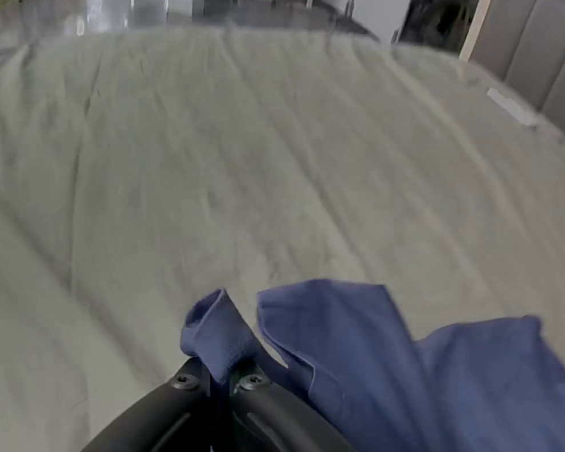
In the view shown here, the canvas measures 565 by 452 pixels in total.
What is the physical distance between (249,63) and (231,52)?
0.05m

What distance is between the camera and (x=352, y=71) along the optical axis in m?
0.54

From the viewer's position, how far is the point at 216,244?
23.6 centimetres

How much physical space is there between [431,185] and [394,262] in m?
0.14

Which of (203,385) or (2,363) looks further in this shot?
(2,363)

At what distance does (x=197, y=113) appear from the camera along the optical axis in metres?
0.35

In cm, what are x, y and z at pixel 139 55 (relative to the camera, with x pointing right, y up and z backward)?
(-22.4, 28.3, -44.9)

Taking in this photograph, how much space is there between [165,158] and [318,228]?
0.507 feet

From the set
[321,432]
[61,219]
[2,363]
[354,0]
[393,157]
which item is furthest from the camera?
[354,0]

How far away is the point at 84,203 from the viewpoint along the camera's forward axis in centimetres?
23.3

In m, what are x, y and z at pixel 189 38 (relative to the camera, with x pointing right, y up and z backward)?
(-0.162, 0.354, -0.530)

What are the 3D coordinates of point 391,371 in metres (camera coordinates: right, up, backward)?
(0.071, -0.089, -0.186)

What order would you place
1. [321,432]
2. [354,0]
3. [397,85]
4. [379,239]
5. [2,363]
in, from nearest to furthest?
[321,432], [2,363], [379,239], [397,85], [354,0]

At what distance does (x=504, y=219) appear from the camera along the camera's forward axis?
0.35m

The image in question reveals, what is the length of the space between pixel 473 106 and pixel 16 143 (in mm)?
779

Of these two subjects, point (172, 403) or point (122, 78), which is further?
point (122, 78)

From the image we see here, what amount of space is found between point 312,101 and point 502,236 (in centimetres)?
29.3

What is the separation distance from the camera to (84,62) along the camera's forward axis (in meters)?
0.41

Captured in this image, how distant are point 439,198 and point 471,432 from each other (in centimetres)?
23.9

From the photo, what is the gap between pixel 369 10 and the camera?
2583 millimetres

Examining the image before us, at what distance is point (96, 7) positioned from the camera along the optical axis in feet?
8.31

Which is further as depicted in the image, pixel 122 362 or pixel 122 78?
pixel 122 78

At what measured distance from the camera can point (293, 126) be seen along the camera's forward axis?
0.37 m
